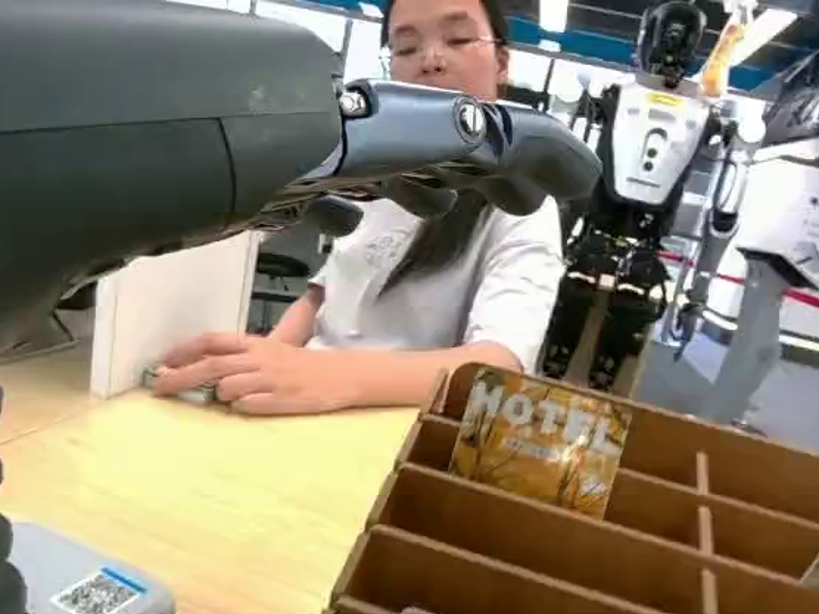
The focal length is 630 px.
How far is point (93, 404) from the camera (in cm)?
44.6
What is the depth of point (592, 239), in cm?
198.3
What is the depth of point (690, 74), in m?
1.81
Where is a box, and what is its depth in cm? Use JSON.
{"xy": [716, 588], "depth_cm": 18.9}
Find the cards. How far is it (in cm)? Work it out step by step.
Location: (539, 438)
Edges: (463, 418), (618, 462)
Apparent size = √((618 - 463)² + (462 - 418)²) = 161 px
Real size ≈ 5.4 cm
Depth = focal length × real size / apparent size = 630 × 5.4 / 161 = 21.1 cm
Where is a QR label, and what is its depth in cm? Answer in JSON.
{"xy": [92, 601], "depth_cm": 23.0}
